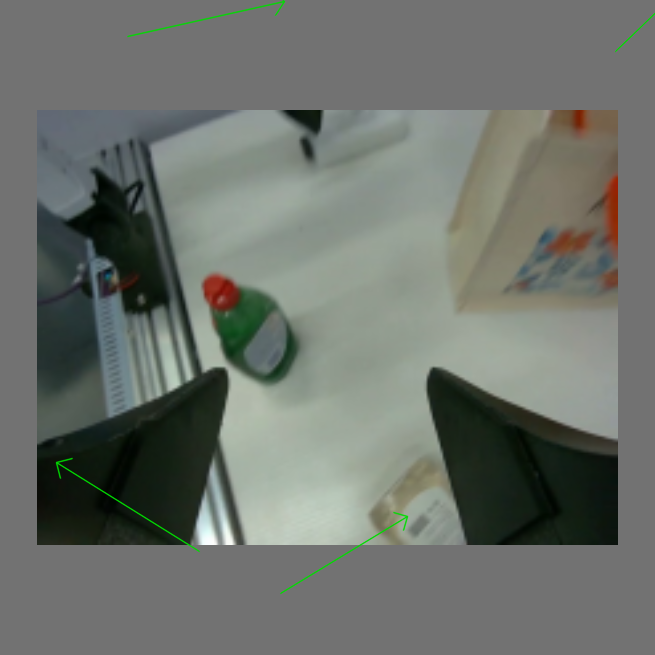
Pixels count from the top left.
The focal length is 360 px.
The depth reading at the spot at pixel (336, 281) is 529 mm.
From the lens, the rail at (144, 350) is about 523 mm away.
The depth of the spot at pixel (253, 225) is 591 mm.
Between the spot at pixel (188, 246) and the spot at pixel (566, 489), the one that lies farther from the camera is the spot at pixel (188, 246).
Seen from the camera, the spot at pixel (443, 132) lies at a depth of 618 mm.
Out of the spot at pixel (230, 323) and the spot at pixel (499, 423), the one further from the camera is the spot at pixel (230, 323).
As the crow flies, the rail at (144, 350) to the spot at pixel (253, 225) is 261 mm.
